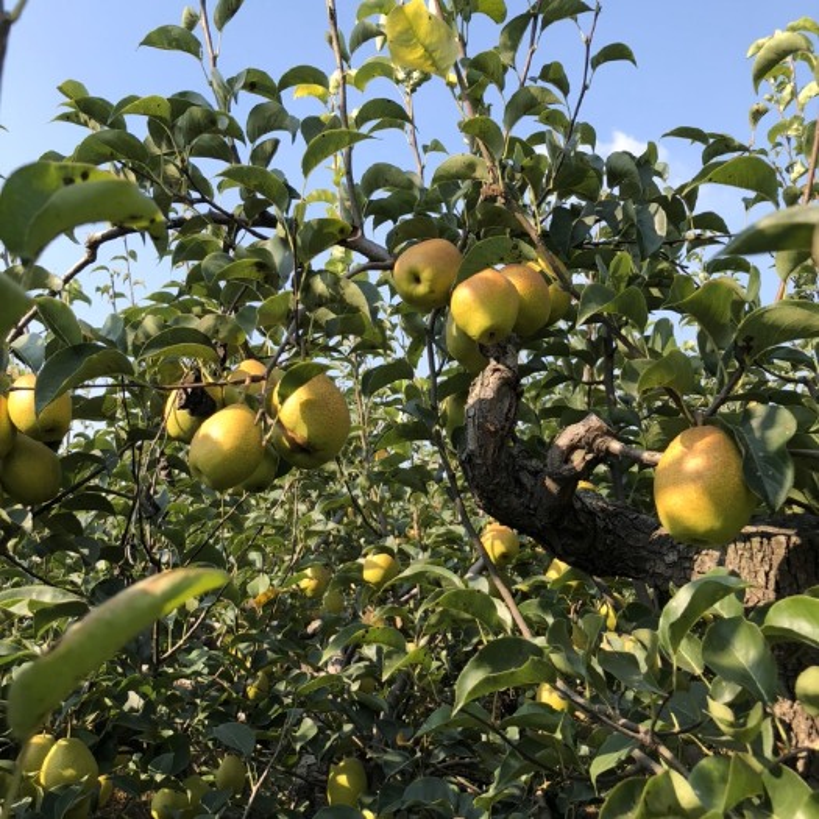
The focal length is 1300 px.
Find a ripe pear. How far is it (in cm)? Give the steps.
Position in the image: (702, 487)
Opposite edges: (696, 426), (710, 545)
Apparent size = sqrt((710 - 696)**2 + (545 - 426)**2) = 120 px
True size ~ 8.6 cm
Depth = focal length * true size / apparent size = 1300 * 8.6 / 120 = 93.2 cm
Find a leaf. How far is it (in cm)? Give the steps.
Position in the image: (99, 643)
Opposite edges: (7, 713), (211, 568)
Apparent size = sqrt((211 - 7)**2 + (713 - 568)**2) = 250 px
True size ~ 10.6 cm
Depth = focal length * true size / apparent size = 1300 * 10.6 / 250 = 55.1 cm
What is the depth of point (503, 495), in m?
1.13
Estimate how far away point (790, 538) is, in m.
1.07
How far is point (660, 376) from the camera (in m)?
0.92
